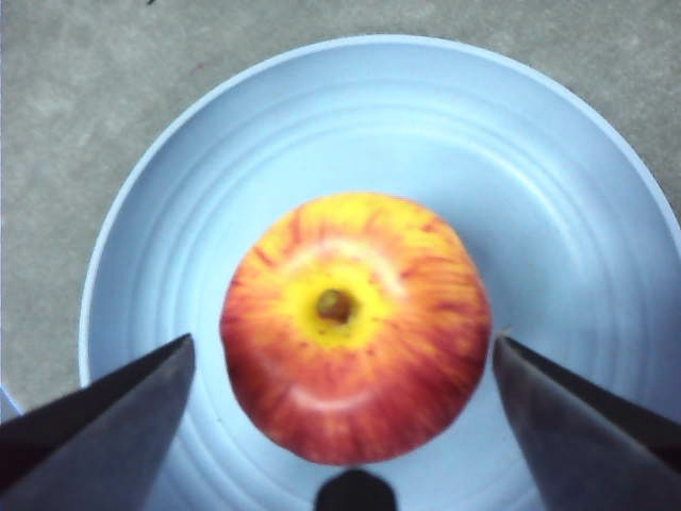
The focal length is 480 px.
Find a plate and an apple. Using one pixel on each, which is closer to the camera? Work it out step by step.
Plate: at (554, 181), depth ≈ 17.6 cm
Apple: at (356, 325), depth ≈ 10.9 cm
Depths: 10.9 < 17.6
Closer: apple
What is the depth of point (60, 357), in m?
0.186
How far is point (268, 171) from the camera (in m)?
0.194
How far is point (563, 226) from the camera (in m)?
0.176
